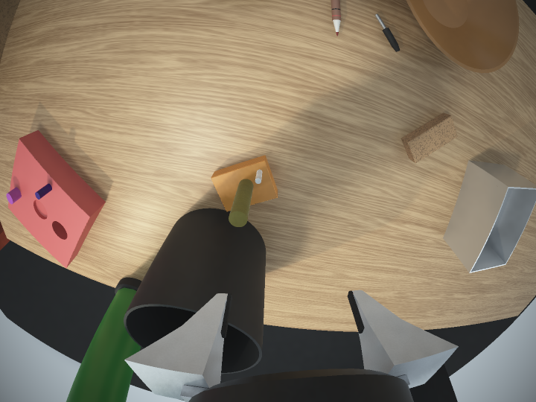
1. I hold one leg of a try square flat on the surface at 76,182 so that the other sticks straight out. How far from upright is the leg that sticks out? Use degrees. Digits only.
90
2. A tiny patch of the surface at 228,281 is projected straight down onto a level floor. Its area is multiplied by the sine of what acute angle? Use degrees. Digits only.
0
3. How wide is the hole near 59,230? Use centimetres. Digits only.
3.4
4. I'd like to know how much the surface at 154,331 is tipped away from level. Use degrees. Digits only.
90
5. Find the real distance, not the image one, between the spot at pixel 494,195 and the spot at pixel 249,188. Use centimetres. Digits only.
28.9
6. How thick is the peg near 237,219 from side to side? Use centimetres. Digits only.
1.6
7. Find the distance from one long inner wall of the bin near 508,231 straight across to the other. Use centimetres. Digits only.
8.6
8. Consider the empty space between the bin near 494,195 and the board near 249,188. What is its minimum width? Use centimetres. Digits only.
26.0
